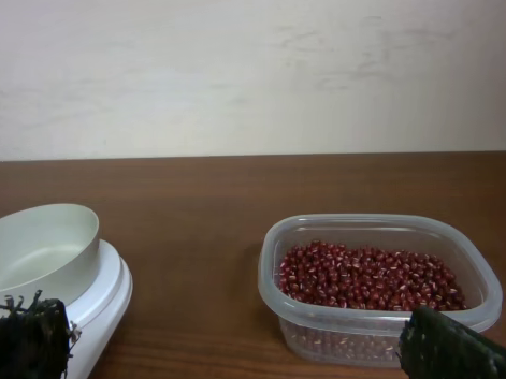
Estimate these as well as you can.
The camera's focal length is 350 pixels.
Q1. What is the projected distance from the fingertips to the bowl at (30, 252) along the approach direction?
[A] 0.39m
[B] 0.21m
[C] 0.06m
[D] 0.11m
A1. B

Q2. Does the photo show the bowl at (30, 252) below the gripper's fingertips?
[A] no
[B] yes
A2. A

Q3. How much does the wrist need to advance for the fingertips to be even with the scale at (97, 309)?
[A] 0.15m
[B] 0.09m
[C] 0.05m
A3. A

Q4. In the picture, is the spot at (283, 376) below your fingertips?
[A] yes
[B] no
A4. A

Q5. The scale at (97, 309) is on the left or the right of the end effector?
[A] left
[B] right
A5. A

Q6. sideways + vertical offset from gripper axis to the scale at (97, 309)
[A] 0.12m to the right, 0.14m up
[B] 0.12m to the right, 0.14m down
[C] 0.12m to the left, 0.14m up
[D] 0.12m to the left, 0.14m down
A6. D

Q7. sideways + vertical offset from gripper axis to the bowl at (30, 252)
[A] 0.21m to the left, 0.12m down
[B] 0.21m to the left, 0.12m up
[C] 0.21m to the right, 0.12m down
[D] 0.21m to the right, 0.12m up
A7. A

